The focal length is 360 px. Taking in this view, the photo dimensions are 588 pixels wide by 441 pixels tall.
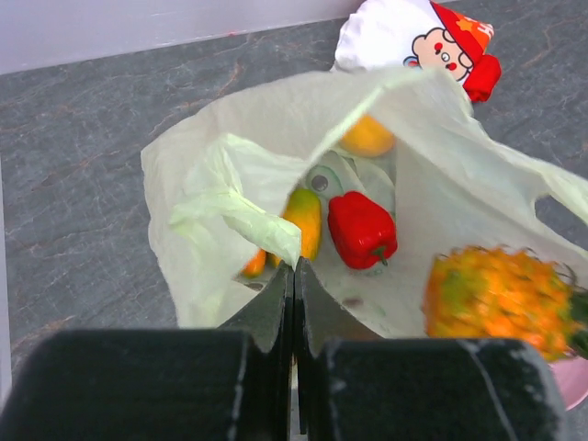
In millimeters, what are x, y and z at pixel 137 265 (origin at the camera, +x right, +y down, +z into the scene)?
(-199, 54, 441)

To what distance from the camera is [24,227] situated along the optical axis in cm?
44.5

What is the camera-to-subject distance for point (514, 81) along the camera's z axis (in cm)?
59.5

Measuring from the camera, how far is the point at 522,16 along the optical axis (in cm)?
65.0

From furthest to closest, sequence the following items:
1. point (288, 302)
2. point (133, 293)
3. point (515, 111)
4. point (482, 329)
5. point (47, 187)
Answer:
point (515, 111) > point (47, 187) > point (133, 293) > point (482, 329) > point (288, 302)

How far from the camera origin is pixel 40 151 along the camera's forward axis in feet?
1.582

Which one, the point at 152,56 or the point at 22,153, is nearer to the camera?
the point at 22,153

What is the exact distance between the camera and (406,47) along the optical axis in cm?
54.2

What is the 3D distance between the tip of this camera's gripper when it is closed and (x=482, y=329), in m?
0.176

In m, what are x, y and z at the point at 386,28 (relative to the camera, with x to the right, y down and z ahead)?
(0.130, -0.290, 0.534)

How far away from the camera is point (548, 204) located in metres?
0.520

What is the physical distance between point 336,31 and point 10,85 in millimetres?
501

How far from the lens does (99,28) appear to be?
507mm

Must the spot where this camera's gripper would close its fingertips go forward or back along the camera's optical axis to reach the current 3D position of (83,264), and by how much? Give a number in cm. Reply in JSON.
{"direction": "forward", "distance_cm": 28.7}

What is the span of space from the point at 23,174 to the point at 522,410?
0.588m

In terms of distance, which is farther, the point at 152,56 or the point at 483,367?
the point at 152,56

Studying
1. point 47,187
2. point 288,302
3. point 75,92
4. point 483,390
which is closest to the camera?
point 483,390

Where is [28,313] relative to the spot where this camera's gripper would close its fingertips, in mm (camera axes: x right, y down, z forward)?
(-312, 88, 263)

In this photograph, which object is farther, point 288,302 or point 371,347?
point 288,302

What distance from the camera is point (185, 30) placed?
0.552m

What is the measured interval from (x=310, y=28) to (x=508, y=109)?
34.8cm

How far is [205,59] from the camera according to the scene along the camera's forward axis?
1.826ft

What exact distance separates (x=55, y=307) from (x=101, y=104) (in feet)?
0.941

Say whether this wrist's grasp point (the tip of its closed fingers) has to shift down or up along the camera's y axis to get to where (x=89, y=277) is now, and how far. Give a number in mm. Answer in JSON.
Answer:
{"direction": "down", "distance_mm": 49}

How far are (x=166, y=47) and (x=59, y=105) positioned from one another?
0.180m

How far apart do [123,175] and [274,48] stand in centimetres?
30.6

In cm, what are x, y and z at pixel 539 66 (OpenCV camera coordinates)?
(41.3, -26.7, 61.1)
